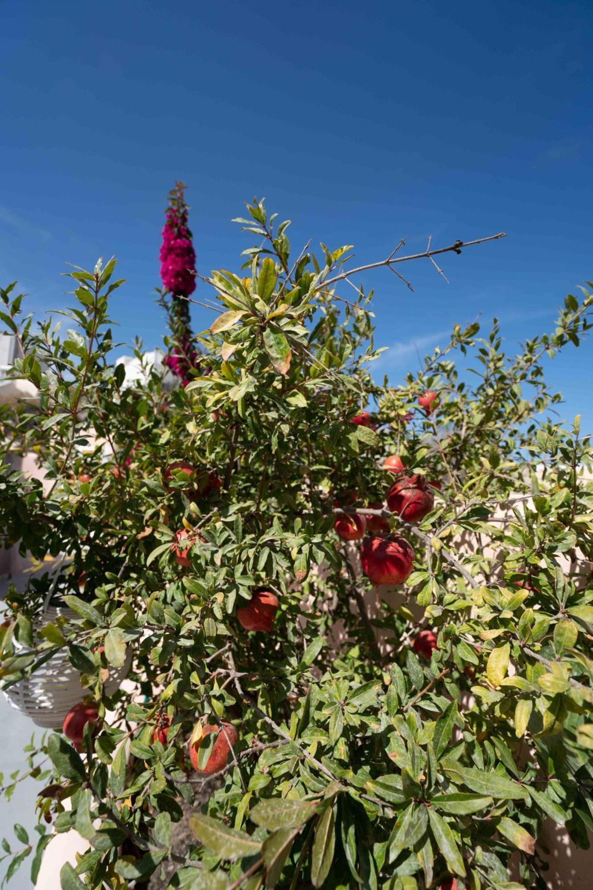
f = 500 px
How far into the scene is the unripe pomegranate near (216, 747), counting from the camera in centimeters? About 63.2 cm
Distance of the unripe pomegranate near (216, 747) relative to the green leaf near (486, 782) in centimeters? About 34.5 cm
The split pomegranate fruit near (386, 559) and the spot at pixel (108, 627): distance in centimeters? About 39.9 cm
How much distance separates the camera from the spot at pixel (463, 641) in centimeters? About 55.8 cm
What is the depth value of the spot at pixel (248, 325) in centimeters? About 55.4 cm
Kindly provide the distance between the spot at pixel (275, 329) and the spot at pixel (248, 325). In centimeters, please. About 3.5 cm
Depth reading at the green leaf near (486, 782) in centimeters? About 42.9 cm
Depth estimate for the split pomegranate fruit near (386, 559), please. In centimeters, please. About 74.2 cm
